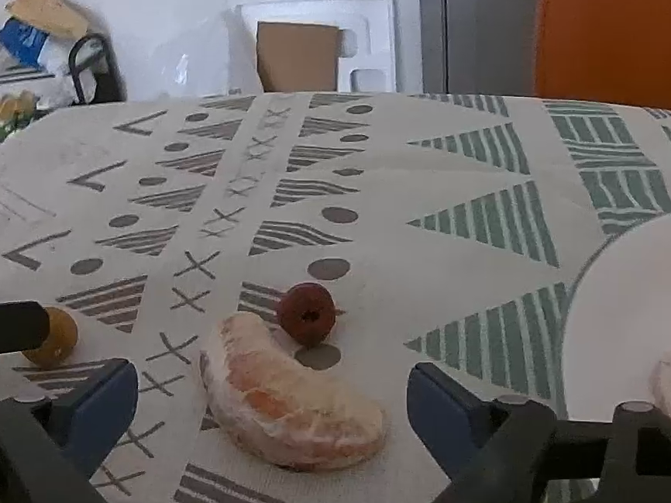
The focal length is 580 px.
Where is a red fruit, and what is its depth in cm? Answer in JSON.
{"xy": [306, 313], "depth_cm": 23.1}
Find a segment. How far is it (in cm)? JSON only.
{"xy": [293, 410], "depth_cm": 19.0}
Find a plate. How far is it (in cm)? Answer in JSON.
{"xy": [665, 278], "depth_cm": 19.5}
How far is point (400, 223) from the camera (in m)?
0.291
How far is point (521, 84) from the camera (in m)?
1.497
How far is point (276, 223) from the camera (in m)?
0.301
